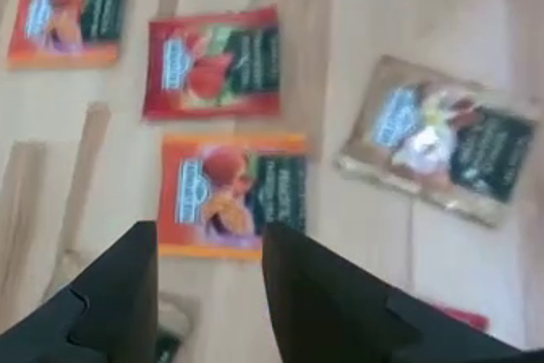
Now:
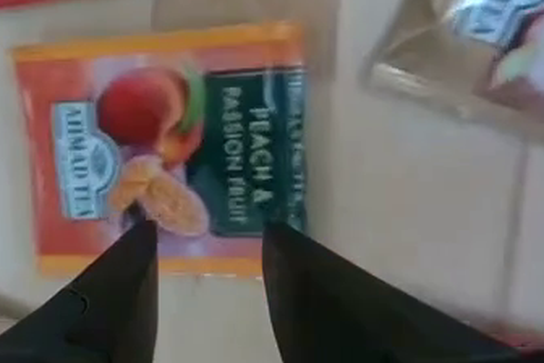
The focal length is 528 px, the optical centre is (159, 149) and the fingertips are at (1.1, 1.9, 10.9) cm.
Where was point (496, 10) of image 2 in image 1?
[388, 134]
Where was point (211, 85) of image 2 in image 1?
[260, 159]
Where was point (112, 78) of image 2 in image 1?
[212, 152]
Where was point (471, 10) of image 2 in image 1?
[379, 133]
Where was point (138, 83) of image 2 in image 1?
[225, 155]
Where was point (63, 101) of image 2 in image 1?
[186, 162]
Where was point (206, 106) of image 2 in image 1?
[257, 168]
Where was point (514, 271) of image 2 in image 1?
[413, 260]
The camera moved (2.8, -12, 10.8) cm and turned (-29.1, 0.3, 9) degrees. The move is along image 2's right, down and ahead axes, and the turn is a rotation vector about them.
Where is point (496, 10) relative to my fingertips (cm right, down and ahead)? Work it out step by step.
Match in image 1: (388, 134)
Lens distortion: small
Without the rotation = (388, 134) rotated by (29.1, -0.3, -9) degrees = (396, -209)
Shift in y = -209 - 10 = -219 px
Pixels from centre = -209 - 149 = -358 px
Depth = (focal length × move down - pixels from centre × move ahead) / shift = (528 × (-12) - (-358) × 10.8) / (-219) = (-6336 - (-3866.4)) / (-219) = -2469.6 / (-219) = 11.3 cm
Right of the camera = (x - centre x) × depth / focal length = (496 - 159) × 11.3 / 528 = 7.2 cm
Down from the camera = (y - centre y) × depth / focal length = (10 - 149) × 11.3 / 528 = -3.0 cm
From the fingertips = (right, down, depth) - fingertips = (7.2, -3.0, 11.3) - (1.1, 1.9, 10.9) = (6.1, -4.9, 0.4) cm
Would the fingertips close on that exact spot? no
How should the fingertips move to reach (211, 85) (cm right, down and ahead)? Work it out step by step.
Match in image 1: (260, 159)
Lens distortion: small
Without the rotation = (260, 159) rotated by (29.1, -0.3, -9) degrees = (248, -150)
Shift in y = -150 - 85 = -235 px
Pixels from centre = -150 - 149 = -299 px
Depth = (focal length × move down - pixels from centre × move ahead) / shift = (528 × (-12) - (-299) × 10.8) / (-235) = (-6336 - (-3229.2)) / (-235) = -3106.8 / (-235) = 13.2 cm
Right of the camera = (x - centre x) × depth / focal length = (211 - 159) × 13.2 / 528 = 1.3 cm
Down from the camera = (y - centre y) × depth / focal length = (85 - 149) × 13.2 / 528 = -1.6 cm
From the fingertips = (right, down, depth) - fingertips = (1.3, -1.6, 13.2) - (1.1, 1.9, 10.9) = (0.2, -3.5, 2.3) cm
Would the fingertips close on that exact spot? no
